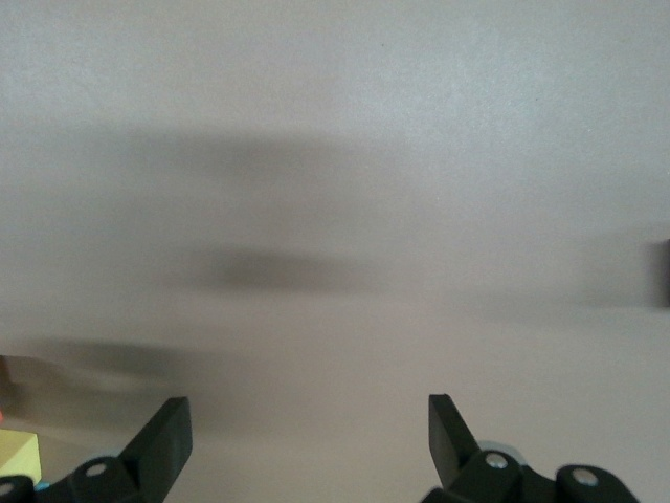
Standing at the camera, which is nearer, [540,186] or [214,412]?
[540,186]

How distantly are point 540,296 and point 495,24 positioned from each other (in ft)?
0.696

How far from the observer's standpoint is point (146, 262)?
344 millimetres

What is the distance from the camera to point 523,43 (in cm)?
28.3

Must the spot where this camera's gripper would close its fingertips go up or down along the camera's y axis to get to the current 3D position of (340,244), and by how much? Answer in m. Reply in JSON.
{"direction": "up", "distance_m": 0.067}

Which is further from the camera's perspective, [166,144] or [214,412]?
[214,412]

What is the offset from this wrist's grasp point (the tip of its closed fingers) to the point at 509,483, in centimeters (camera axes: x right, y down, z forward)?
(5.2, -0.5, -6.8)

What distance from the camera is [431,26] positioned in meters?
0.282

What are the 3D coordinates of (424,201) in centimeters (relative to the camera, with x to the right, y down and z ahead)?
(6.8, -4.0, 31.9)

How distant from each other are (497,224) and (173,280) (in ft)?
0.899

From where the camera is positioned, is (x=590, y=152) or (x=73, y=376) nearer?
(x=590, y=152)

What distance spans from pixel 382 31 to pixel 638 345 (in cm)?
33.4

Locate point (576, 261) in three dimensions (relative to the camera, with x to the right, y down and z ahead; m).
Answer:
(0.194, 0.007, 0.328)

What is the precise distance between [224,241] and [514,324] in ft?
0.838

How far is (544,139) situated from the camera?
30.1cm

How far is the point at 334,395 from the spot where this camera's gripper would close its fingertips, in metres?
0.223

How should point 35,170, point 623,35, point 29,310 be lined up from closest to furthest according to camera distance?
point 623,35, point 35,170, point 29,310

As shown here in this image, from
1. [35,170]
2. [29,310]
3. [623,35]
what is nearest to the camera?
[623,35]

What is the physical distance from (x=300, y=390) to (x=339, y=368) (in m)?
0.043

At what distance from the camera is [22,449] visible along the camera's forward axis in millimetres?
389

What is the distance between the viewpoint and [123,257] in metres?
0.343

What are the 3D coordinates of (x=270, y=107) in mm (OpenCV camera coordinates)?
(-50, -109, 303)

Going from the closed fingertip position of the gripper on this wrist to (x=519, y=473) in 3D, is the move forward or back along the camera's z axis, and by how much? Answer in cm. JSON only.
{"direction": "back", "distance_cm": 6.4}

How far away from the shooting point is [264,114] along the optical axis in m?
0.305

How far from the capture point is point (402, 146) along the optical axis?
0.307 metres

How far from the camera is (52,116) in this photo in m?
0.312

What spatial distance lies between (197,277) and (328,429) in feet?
0.620
